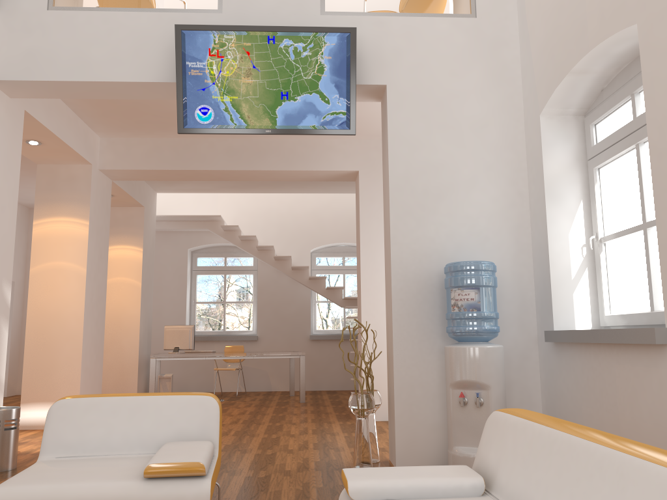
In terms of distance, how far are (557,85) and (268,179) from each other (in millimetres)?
4162

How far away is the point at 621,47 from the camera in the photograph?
11.7 feet

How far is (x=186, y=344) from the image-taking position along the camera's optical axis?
8697mm

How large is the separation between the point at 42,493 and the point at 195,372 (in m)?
8.24

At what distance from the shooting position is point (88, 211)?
263 inches

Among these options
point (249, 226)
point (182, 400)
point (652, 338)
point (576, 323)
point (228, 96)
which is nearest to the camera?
point (652, 338)

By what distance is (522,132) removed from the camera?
4.69m

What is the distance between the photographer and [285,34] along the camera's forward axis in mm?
4443

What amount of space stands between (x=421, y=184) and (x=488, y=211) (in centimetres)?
57

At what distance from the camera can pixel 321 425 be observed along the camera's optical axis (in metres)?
6.39

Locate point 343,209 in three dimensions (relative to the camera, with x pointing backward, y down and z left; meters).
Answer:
(-11.07, -0.77, -0.19)

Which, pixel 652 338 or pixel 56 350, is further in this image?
pixel 56 350

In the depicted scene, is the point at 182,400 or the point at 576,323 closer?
the point at 182,400

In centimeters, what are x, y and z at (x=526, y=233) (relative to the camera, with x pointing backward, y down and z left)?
(-456, -13, -153)

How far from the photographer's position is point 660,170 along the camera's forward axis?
2.91 m

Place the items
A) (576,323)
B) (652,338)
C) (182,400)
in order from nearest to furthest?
(652,338) → (182,400) → (576,323)

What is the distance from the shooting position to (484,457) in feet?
7.90

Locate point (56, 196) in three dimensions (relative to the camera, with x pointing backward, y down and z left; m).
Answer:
(-6.69, -0.62, 3.21)

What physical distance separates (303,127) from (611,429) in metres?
2.97

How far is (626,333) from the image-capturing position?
3.10 m

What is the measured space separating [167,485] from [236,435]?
132 inches

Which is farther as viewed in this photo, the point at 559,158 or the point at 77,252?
the point at 77,252

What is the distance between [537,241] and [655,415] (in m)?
1.76
